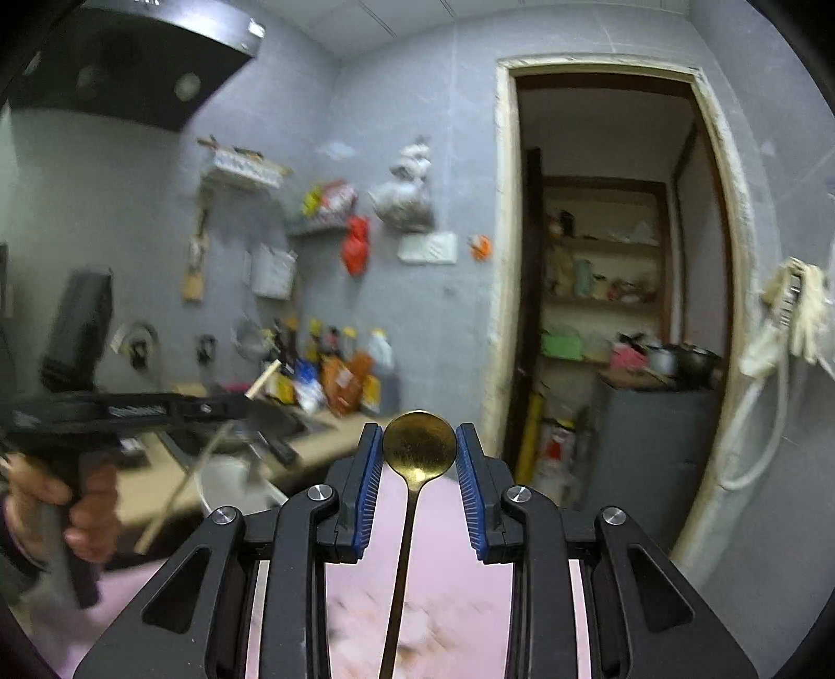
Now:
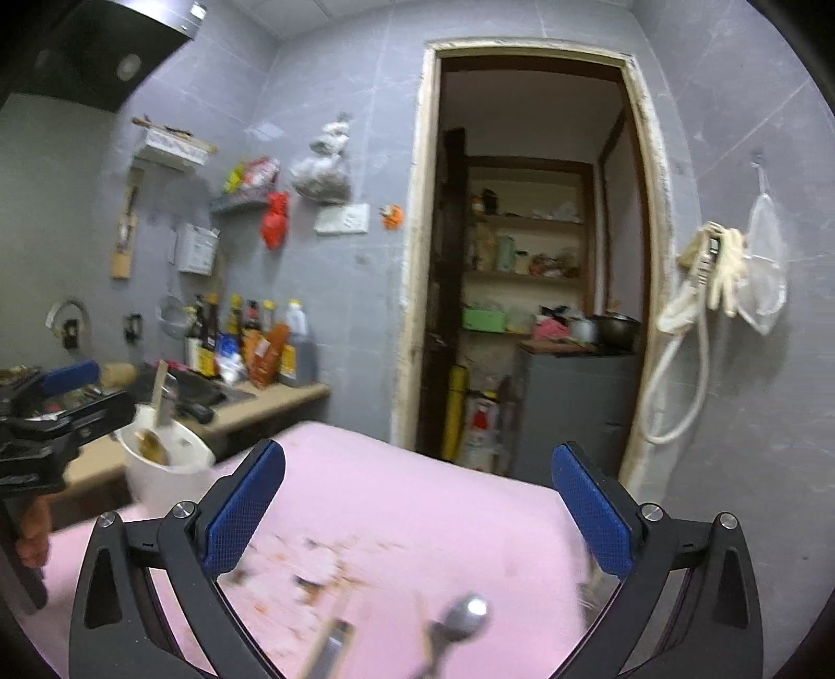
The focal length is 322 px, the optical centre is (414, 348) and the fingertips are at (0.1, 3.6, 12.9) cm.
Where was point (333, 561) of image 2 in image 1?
[426, 622]
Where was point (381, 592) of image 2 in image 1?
[474, 658]
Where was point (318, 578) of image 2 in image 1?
[410, 640]
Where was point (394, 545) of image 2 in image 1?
[487, 607]
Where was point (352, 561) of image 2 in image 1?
[444, 623]
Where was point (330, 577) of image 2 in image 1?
[422, 639]
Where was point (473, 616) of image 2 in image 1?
out of view
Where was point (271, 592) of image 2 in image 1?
[362, 654]
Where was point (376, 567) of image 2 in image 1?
[468, 630]
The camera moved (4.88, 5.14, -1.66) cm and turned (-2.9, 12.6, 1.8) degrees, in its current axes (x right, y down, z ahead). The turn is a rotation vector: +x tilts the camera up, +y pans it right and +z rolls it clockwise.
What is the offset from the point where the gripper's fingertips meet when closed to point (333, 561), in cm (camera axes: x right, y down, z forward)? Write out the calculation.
In image 1: (426, 622)
Lens distortion: too large to triangulate
Depth by eye ≈ 26.4 cm
Right of the camera ≈ -8.1 cm
Down from the camera ≈ 21.4 cm
Offset = (right, down, depth) − fingertips = (-8.1, 21.4, 26.4) − (0.1, 3.6, 12.9) = (-8.2, 17.8, 13.5) cm
Would the fingertips close on that exact spot? no
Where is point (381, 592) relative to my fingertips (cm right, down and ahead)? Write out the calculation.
In image 1: (474, 658)
Lens distortion: too large to triangulate
Depth by eye ≈ 23.1 cm
Right of the camera ≈ -3.0 cm
Down from the camera ≈ 22.4 cm
Offset = (right, down, depth) − fingertips = (-3.0, 22.4, 23.1) − (0.1, 3.6, 12.9) = (-3.1, 18.8, 10.2) cm
Would the fingertips close on that exact spot? no
